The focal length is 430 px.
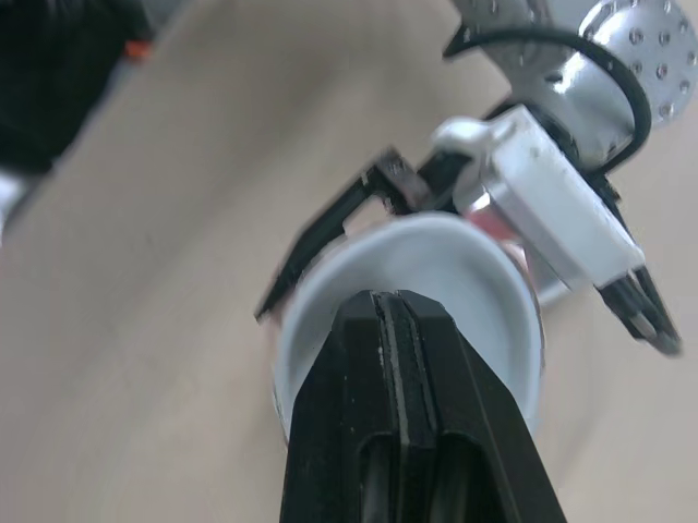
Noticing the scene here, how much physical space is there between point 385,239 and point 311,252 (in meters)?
0.072

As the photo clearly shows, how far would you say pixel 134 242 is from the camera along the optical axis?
9.03 inches

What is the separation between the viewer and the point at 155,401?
22.8cm

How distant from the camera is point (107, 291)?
226 mm

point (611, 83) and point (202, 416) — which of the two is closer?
point (611, 83)

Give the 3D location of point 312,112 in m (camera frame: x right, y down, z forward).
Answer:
(-0.023, -0.089, 0.252)

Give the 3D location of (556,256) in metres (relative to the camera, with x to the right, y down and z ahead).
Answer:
(0.056, -0.002, 0.116)

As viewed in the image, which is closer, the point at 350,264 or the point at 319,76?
the point at 350,264

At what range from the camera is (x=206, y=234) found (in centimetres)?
23.7

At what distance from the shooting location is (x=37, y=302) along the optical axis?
8.63 inches

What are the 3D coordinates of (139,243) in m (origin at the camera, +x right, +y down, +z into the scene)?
(-0.115, -0.011, 0.230)

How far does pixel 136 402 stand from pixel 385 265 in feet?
0.629

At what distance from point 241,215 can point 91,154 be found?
0.085 m

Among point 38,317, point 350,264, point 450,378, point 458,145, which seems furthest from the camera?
point 38,317

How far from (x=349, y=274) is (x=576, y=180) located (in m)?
0.063

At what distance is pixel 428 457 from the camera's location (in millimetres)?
57

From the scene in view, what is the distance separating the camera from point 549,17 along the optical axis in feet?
0.520

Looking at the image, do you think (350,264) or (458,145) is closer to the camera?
(350,264)

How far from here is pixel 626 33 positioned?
6.23 inches

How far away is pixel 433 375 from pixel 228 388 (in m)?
0.197

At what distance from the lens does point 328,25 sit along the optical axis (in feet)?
0.842

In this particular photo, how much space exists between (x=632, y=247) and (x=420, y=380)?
84 millimetres

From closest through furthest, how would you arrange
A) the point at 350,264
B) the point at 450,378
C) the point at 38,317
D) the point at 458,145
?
the point at 450,378 < the point at 350,264 < the point at 458,145 < the point at 38,317
